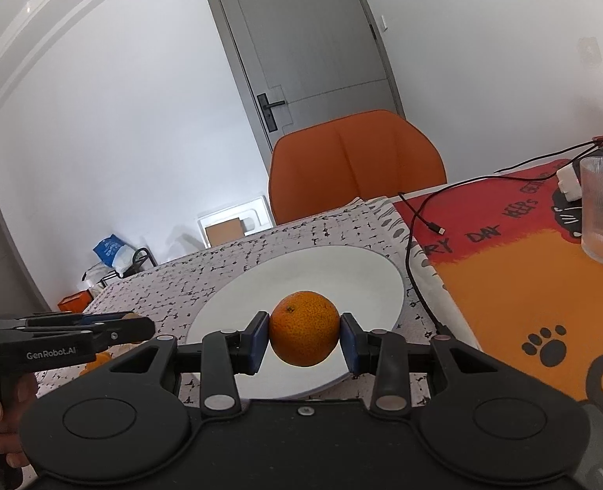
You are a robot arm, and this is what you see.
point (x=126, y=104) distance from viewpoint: 1.41 m
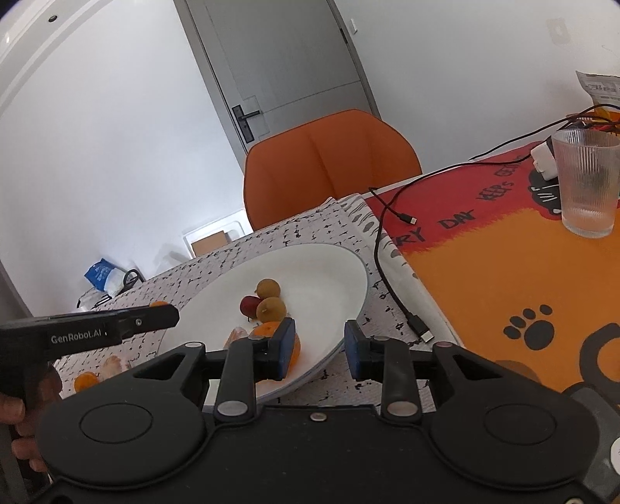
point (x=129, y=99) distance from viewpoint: 1.24 m
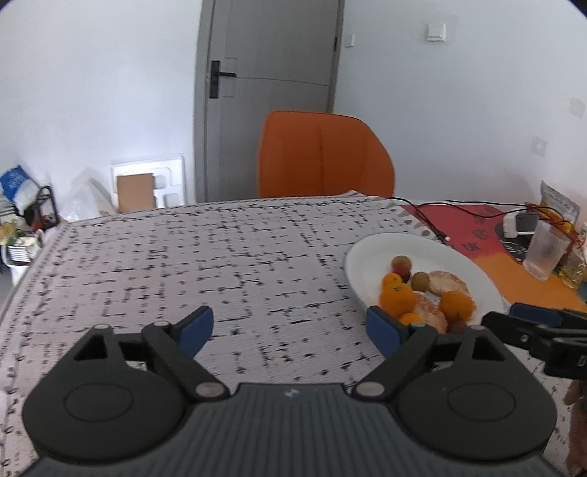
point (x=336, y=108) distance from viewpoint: 1.50 m
